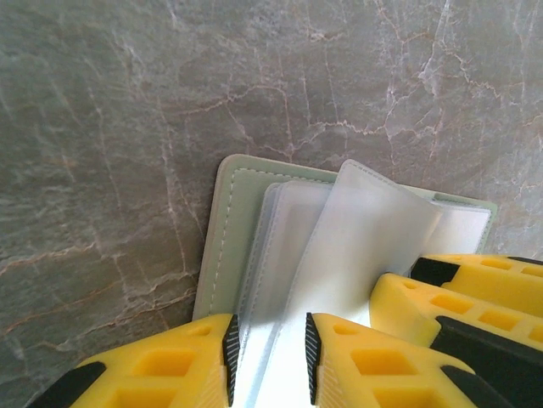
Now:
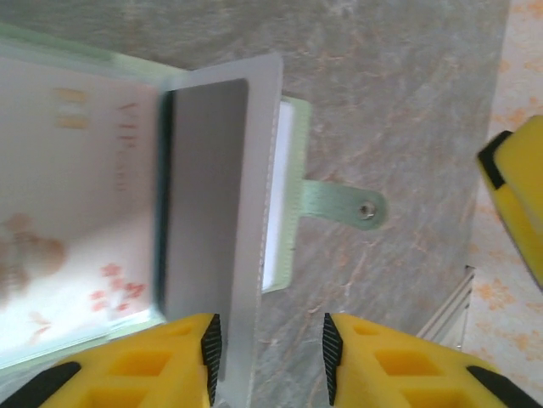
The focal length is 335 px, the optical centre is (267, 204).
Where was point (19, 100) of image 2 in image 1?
[365, 219]
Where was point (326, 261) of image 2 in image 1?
hidden
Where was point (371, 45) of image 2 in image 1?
out of view
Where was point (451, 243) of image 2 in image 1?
out of view
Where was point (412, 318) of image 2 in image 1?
out of view
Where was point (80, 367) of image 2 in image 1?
on the gripper
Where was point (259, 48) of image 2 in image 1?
[489, 178]
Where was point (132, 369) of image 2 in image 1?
on the gripper
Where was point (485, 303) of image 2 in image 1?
out of view
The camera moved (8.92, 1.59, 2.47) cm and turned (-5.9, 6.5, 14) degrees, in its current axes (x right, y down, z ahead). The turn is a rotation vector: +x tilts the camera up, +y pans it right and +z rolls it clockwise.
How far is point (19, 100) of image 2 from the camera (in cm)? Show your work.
Same point in image 1: (365, 219)
Lens distortion: small
Without the rotation = (365, 219) rotated by (5.9, -6.5, -14) degrees = (322, 166)
Disparity in x = 322 − 19 = 303 px
Pixels from centre = 322 − 267 = 55 px
Depth = (focal length × move right − pixels from centre × move ahead) / disparity = (335 × 8.92 − 55 × 2.47) / 303 = (2988.2 − 135.85) / 303 = 2852.35 / 303 = 9.4 cm
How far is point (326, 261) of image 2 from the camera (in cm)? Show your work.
Same point in image 1: hidden, so can't triangulate
Depth by eye ≈ 23.1 cm
